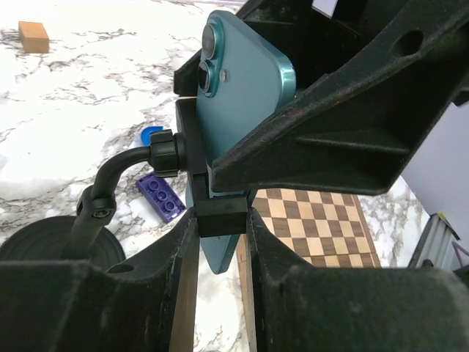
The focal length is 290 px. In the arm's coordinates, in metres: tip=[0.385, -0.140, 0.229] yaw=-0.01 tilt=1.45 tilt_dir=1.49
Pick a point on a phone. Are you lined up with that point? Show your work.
Phone: at (246, 78)
Going straight down, the gripper lands at: (224, 215)
Offset right in the picture ~ -0.021 m, ignoring height (the point only appears right of the landing spot because of the viewpoint)
Offset up in the picture ~ 0.033 m
Picture right, in the arm's axes = (cos(yaw), sin(yaw)) = (cos(-0.01), sin(-0.01)) = (1.000, -0.010)
Picture up, in the arm's axes = (-sin(yaw), cos(yaw)) = (0.010, 1.000)
Move = offset right * picture right + offset up * picture up = -0.021 * (1.000, -0.010) + 0.033 * (0.010, 1.000) = (-0.021, 0.033) m
New position = tip + move = (0.385, -0.140) + (-0.021, 0.033) = (0.364, -0.107) m
Distance to move = sqrt((-0.021)**2 + 0.033**2) = 0.039 m
Lined up (within 0.02 m)? 0.039 >= 0.02, so no
